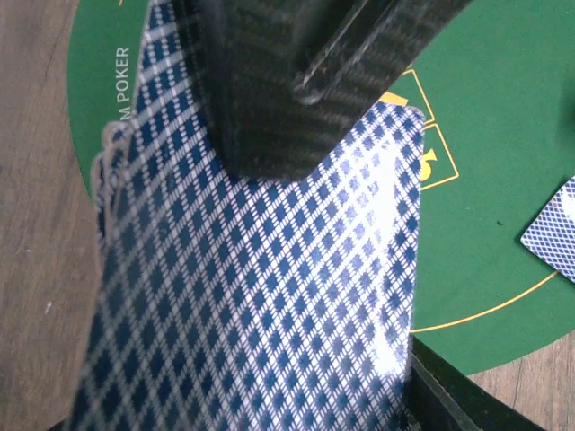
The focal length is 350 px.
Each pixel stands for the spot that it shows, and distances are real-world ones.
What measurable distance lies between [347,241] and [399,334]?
0.75 inches

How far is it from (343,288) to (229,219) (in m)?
0.023

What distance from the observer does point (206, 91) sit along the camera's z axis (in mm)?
65

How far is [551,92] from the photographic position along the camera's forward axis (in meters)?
0.252

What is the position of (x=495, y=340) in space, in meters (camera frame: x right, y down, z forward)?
(0.141, 0.085, 0.241)

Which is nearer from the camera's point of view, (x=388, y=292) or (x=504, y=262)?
(x=388, y=292)

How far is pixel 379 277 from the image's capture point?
62 mm

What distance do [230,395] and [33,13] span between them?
1.263 ft

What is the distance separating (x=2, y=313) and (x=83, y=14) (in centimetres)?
25.6

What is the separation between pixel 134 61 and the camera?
0.286m

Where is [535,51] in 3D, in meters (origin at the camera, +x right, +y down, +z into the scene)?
(0.180, -0.123, 0.256)

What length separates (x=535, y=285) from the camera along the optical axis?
242mm

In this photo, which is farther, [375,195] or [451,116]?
[451,116]

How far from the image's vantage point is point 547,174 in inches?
9.74

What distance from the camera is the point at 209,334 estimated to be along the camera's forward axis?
0.184ft

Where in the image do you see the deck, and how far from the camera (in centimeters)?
(270,296), 5.8 centimeters

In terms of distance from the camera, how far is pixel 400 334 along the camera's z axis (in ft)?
0.204

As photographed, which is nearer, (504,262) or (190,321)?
(190,321)
